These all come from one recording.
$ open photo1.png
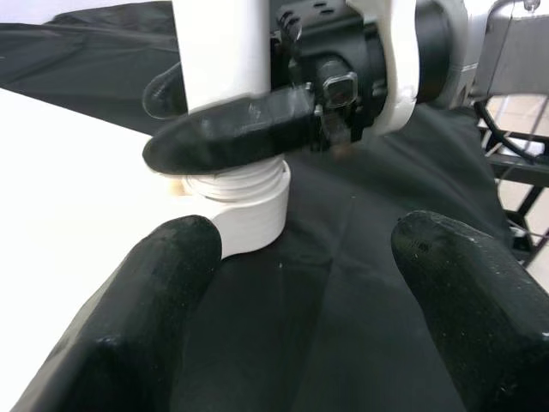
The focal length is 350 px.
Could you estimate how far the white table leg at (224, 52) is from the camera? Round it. 13 centimetres.
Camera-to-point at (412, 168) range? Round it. 25 centimetres.
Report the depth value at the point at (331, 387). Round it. 14 centimetres.
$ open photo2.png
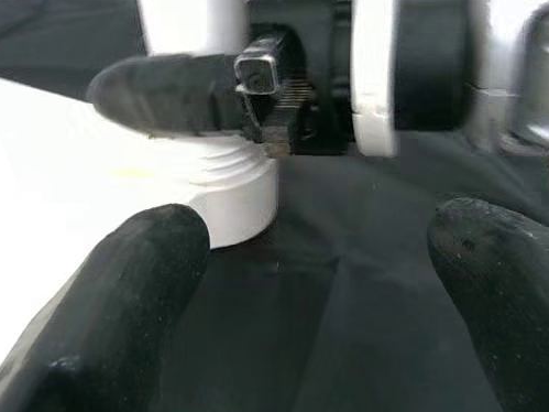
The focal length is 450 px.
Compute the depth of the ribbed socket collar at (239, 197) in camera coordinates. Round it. 18 centimetres.
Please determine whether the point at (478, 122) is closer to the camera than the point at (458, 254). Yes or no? No.
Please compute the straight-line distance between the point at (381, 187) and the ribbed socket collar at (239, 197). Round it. 8 centimetres.
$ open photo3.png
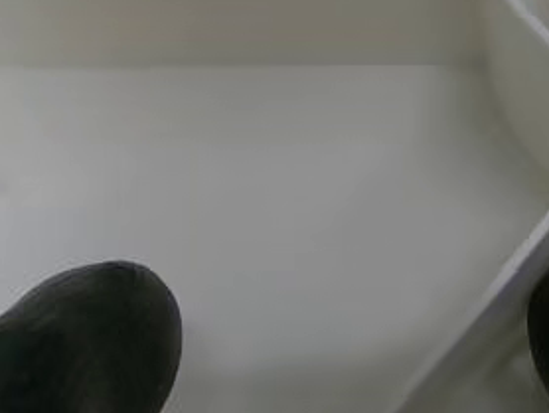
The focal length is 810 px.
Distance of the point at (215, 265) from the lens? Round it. 12 centimetres.
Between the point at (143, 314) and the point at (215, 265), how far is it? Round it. 3 centimetres.
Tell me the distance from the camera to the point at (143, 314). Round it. 9 centimetres.
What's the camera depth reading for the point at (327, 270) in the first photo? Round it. 18 centimetres.
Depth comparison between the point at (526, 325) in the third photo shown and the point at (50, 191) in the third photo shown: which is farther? The point at (50, 191) in the third photo shown.
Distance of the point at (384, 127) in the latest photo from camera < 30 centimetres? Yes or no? Yes.
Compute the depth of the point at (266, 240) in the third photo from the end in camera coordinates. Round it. 19 centimetres.
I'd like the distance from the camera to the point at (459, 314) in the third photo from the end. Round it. 7 centimetres.
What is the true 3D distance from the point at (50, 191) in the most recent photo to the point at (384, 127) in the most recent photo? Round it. 6 centimetres.
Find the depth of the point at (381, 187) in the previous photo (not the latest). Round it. 23 centimetres.
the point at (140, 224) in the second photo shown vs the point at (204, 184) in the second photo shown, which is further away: The point at (204, 184) in the second photo shown.
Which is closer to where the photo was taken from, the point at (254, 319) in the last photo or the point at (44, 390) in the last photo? The point at (44, 390) in the last photo.
